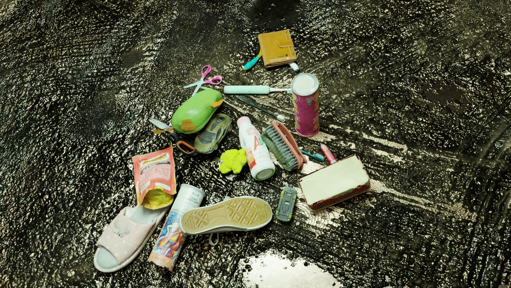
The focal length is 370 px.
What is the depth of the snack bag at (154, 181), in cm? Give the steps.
Edges: (154, 151), (154, 209)
Real size across the view ~ 16.2 cm
Apparent size = 209 - 151 = 58 px
Depth = focal length * real size / apparent size = 370 * 16.2 / 58 = 103.3 cm
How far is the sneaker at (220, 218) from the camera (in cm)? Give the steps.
Edges: (180, 218), (272, 211)
Real size across the view ~ 23.8 cm
Apparent size = sqrt((272 - 180)**2 + (218 - 211)**2) = 92 px
Depth = focal length * real size / apparent size = 370 * 23.8 / 92 = 95.7 cm
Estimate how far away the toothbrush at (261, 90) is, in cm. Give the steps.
Edges: (223, 89), (291, 89)
Real size across the view ~ 21.5 cm
Apparent size = 291 - 223 = 68 px
Depth = focal length * real size / apparent size = 370 * 21.5 / 68 = 117.0 cm
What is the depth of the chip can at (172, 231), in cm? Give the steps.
Edges: (193, 186), (159, 265)
Real size across the view ~ 22.7 cm
Apparent size = sqrt((193 - 159)**2 + (265 - 186)**2) = 86 px
Depth = focal length * real size / apparent size = 370 * 22.7 / 86 = 97.7 cm
